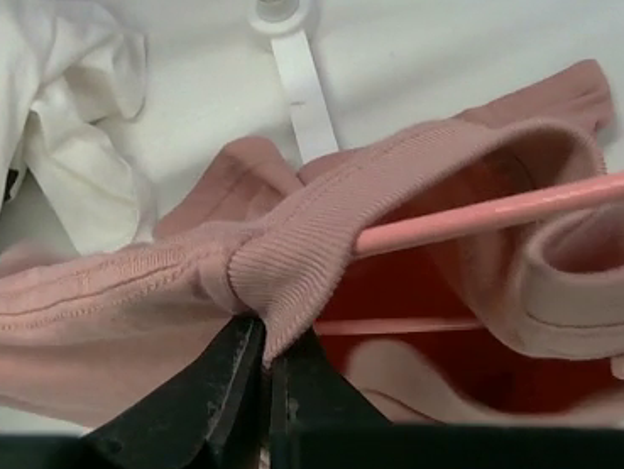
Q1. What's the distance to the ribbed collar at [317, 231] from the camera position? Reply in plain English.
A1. Around 11.3 centimeters.

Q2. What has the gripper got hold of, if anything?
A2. The pink garment's ribbed band

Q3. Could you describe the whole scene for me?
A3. Dark gripper jaws at the bottom pinch the ribbed edge of a dusty pink garment, and a pink rod passes through its opening, where a red area shows inside. Behind it is a white surface with a white strip attached near the top. Some white fabric is bunched up at the upper left.

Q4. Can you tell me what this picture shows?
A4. A close-up of a dusty pink garment with a ribbed band, held by dark gripper jaws, with a pink rod running through its opening.

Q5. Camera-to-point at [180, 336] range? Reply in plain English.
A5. Close to 13.5 centimeters.

